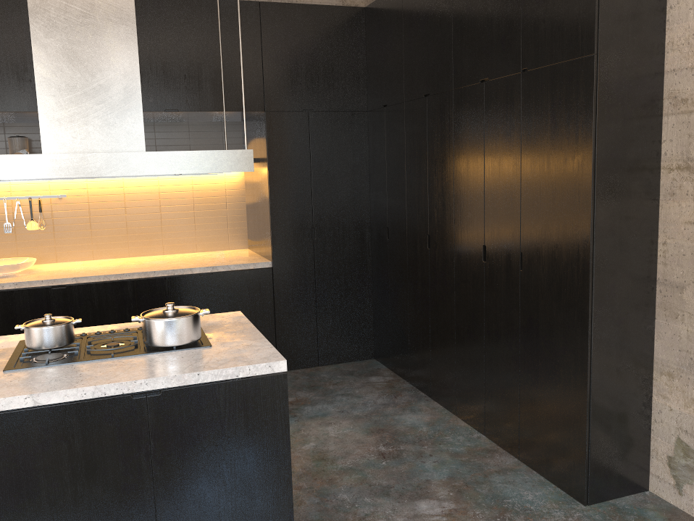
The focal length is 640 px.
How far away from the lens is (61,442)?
2.32 meters

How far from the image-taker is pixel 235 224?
244 inches

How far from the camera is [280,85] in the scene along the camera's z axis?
5.17m

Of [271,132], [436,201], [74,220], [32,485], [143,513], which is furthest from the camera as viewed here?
[74,220]

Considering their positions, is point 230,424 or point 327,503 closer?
point 230,424

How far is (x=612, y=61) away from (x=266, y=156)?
297 centimetres

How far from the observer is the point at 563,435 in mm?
3315

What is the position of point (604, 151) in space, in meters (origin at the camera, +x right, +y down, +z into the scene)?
(1.19, -0.50, 2.97)

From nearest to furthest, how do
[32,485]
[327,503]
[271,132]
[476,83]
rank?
[32,485]
[327,503]
[476,83]
[271,132]

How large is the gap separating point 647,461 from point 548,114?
6.05 feet

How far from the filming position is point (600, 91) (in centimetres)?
292

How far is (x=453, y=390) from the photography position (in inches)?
173

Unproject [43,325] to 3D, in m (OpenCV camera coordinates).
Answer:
(-1.32, 0.28, 2.78)

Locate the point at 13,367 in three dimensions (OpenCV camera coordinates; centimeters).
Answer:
(-133, 43, 256)

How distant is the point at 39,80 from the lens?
7.88 feet

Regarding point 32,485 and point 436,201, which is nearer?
point 32,485

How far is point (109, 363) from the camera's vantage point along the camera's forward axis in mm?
2603

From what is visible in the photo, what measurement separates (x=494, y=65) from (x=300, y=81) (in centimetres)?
203

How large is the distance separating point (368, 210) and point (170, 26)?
7.04 ft

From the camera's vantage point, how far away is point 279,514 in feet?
8.66

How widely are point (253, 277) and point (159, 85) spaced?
166cm

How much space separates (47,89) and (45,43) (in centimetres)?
17

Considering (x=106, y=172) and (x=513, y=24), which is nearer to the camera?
(x=106, y=172)
